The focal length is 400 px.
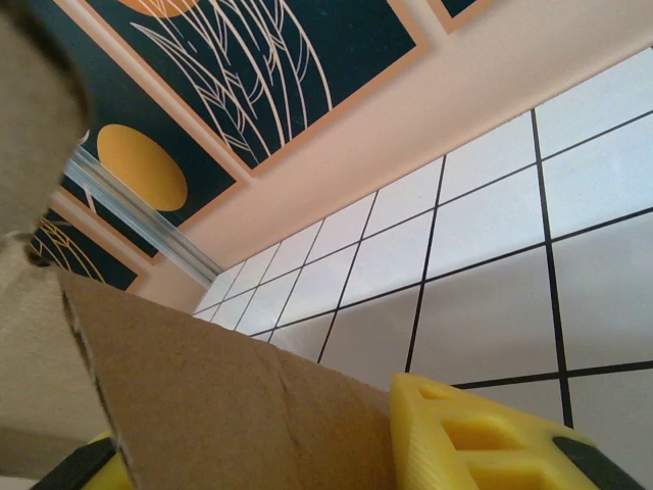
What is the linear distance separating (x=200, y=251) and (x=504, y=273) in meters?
0.657

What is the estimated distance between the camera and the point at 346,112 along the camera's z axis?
51.3 centimetres

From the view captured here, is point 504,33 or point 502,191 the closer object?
point 502,191

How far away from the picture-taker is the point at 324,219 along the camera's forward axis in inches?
23.19

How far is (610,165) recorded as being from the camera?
27.8cm

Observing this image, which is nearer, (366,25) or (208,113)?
(366,25)

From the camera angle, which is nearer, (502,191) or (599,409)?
(599,409)

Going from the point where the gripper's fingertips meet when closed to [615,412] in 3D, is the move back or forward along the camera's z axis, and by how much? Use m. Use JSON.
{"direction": "forward", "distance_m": 0.084}

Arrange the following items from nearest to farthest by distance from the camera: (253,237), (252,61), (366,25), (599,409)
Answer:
(599,409) < (366,25) < (252,61) < (253,237)

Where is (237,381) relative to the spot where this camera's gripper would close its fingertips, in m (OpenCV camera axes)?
(-0.016, -0.013, -0.029)

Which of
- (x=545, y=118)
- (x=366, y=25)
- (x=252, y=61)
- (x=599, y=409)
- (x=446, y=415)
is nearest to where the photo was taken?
(x=446, y=415)

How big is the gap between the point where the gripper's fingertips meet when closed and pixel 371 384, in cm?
21.4

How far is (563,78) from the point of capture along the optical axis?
40.0cm

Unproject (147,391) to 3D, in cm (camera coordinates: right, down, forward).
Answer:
(-2.3, 1.9, 5.3)

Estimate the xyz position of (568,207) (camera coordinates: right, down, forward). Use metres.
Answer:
(0.169, -0.029, 0.279)

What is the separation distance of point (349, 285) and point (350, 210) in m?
0.160

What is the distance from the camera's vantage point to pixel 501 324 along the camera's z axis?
252 millimetres

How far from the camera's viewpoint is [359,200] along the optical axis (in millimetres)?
550

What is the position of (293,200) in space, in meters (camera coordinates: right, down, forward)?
(-0.052, -0.077, 0.643)

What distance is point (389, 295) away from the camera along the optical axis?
35.4cm

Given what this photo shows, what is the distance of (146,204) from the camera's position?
0.766m

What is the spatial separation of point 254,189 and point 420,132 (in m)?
0.286

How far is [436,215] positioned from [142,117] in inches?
19.24

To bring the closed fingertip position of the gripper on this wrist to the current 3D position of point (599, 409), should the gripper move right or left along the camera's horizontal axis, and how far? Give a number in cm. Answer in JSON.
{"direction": "right", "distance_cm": 12.3}

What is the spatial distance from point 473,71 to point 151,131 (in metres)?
0.484

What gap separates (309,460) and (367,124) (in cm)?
49.2

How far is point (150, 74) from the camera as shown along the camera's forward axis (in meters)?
0.564
